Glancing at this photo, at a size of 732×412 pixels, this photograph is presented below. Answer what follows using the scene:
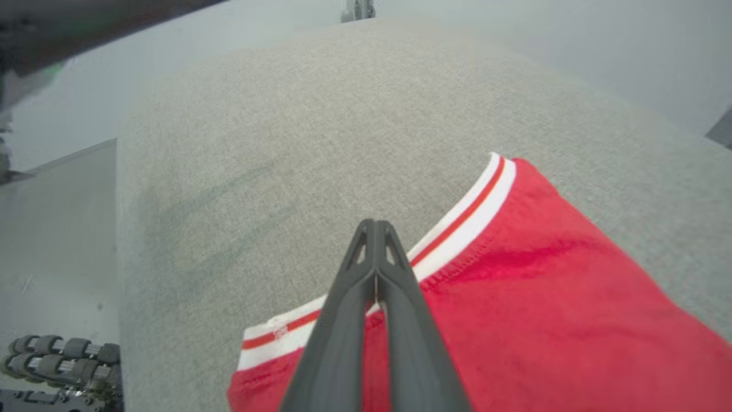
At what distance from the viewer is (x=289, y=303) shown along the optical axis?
153 mm

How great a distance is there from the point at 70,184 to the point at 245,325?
1.145 metres

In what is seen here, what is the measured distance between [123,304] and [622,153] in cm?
35.9

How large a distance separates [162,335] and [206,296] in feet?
0.099

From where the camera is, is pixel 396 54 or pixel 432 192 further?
pixel 396 54

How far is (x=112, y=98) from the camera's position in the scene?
84.0cm

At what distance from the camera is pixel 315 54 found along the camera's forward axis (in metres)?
0.351

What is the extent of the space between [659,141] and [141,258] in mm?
398

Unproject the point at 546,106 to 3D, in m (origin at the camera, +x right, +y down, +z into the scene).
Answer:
(0.160, -0.087, 0.245)

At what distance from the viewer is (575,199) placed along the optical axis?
0.570ft

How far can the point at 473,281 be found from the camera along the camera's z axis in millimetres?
116

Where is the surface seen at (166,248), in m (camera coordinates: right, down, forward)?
(-0.138, 0.030, 0.193)

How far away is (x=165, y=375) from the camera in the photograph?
0.143 meters

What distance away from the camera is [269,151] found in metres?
0.233

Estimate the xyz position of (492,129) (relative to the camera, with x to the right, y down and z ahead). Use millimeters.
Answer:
(101, -61, 224)

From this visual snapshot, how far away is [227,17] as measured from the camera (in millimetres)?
808

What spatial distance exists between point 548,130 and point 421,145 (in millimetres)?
103

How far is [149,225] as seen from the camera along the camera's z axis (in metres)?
0.210

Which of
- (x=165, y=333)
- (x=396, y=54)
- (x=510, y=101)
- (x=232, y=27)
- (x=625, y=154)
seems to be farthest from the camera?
(x=232, y=27)

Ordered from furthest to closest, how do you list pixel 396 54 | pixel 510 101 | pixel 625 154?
pixel 396 54, pixel 510 101, pixel 625 154

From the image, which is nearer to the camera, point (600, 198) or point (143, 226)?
point (600, 198)

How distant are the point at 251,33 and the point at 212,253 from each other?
91.1 cm
